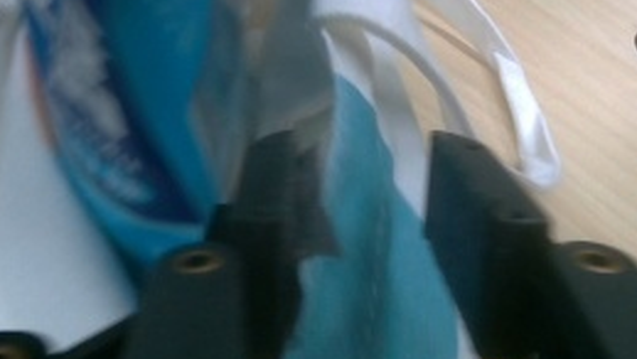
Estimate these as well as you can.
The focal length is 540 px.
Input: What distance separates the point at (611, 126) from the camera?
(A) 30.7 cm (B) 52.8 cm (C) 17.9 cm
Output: (A)
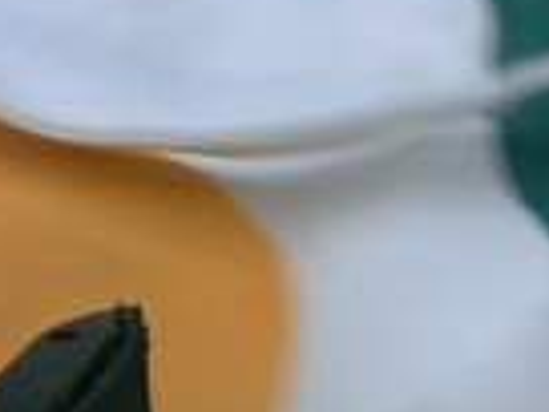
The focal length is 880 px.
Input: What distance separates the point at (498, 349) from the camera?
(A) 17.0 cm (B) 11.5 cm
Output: (A)
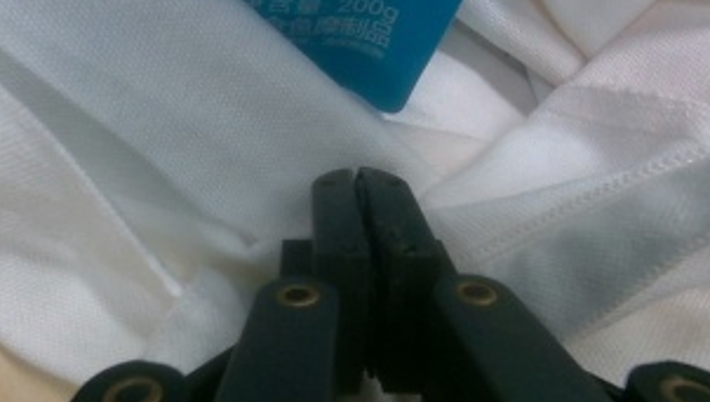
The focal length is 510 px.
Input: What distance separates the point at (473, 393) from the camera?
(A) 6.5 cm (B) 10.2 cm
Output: (A)
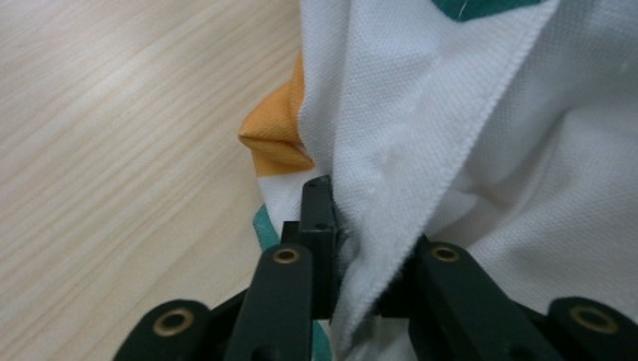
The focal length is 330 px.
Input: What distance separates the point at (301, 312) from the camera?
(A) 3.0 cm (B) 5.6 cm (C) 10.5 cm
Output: (B)
